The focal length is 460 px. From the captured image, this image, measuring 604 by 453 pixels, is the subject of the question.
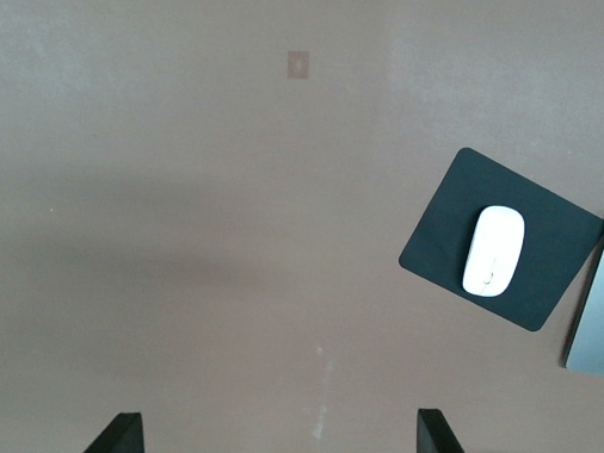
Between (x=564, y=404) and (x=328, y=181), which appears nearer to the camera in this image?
(x=328, y=181)

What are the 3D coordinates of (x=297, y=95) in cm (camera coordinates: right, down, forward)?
(-0.5, -15.0, 53.8)

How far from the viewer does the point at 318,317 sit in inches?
23.21

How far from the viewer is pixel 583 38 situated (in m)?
0.513

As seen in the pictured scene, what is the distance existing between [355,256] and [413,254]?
72mm

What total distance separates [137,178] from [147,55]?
0.141 metres

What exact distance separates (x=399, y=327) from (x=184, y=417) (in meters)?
0.318

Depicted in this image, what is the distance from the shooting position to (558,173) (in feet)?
1.779

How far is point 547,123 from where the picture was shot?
1.744 ft

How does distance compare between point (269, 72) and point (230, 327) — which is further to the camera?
point (230, 327)

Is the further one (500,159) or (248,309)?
(248,309)

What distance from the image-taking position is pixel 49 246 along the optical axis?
0.586 m

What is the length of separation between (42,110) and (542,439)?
76.8cm

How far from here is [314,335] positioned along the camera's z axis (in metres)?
0.594

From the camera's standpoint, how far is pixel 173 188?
22.24 inches

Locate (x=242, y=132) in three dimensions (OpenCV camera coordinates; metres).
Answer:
(-0.069, -0.110, 0.549)

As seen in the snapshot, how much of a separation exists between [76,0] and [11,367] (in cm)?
47.5

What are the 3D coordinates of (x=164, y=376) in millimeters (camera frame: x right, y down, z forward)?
(-185, 201, 615)

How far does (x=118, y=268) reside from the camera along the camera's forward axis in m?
0.588

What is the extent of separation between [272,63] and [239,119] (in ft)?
0.242

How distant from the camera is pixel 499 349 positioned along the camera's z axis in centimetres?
58.8
